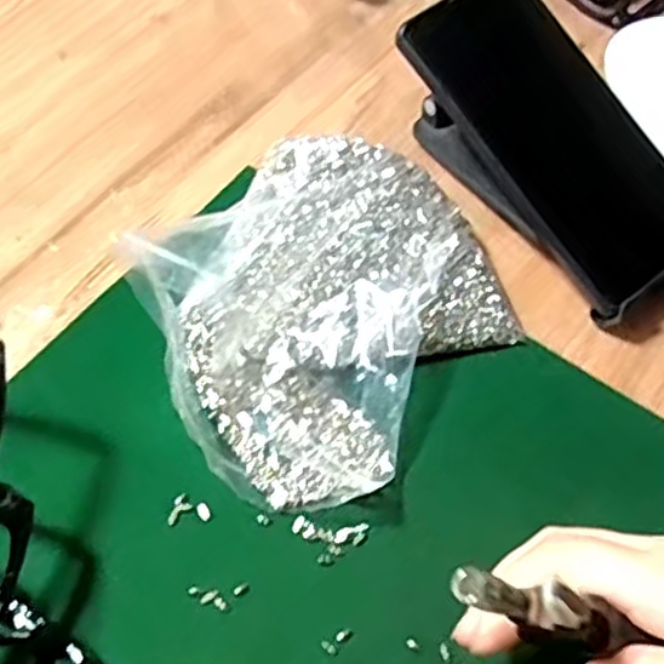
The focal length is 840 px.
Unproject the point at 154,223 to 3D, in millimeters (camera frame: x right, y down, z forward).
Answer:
(-89, -54, 424)

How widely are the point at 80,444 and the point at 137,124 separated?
0.19 meters

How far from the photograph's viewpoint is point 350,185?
1.280ft

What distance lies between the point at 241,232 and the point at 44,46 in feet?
0.65

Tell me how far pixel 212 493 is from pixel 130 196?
17.0 cm

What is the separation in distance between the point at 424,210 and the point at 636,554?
0.20 meters

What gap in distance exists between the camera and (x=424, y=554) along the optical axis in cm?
33.5

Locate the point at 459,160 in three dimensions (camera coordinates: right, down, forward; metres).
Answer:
(0.065, -0.087, 0.434)

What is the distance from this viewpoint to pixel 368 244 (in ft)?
1.24

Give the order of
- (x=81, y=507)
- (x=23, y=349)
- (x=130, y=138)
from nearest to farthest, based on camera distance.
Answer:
(x=81, y=507) → (x=23, y=349) → (x=130, y=138)

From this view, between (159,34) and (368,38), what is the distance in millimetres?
123

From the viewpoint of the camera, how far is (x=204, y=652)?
12.24 inches

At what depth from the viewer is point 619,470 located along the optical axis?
1.171 feet

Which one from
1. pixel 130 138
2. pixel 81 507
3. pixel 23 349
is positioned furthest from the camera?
pixel 130 138

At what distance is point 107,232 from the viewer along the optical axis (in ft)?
1.37

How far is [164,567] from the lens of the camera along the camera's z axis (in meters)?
0.33

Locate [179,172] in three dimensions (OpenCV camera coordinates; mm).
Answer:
(-79, -83, 438)

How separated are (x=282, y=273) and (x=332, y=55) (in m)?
0.17

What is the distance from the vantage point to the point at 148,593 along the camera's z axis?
32.3 centimetres

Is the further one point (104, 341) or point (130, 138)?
point (130, 138)

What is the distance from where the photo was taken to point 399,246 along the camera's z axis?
38.1cm

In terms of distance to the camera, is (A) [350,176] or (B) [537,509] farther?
(A) [350,176]
